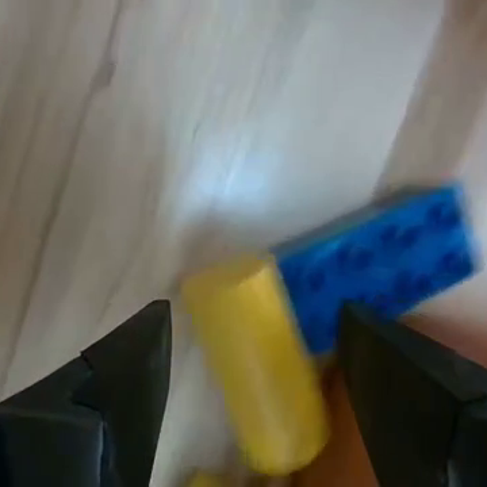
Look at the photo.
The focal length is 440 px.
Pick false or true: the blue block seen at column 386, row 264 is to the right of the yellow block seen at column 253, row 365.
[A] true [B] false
[A]
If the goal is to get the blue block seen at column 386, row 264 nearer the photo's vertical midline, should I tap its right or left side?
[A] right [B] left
[A]
